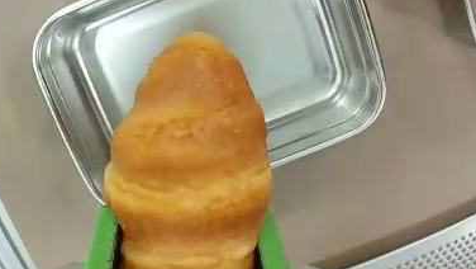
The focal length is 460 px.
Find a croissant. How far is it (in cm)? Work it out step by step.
Pixel: (186, 175)
Edges: (113, 212), (265, 212)
Size in the image = 265 - 113 = 152 px
Physical size ≈ 4.1 cm
Depth = focal length · physical size / size in the image = 460 · 4.1 / 152 = 12.4 cm
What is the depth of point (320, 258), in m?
0.34
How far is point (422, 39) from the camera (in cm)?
29.7
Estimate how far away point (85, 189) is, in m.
0.32
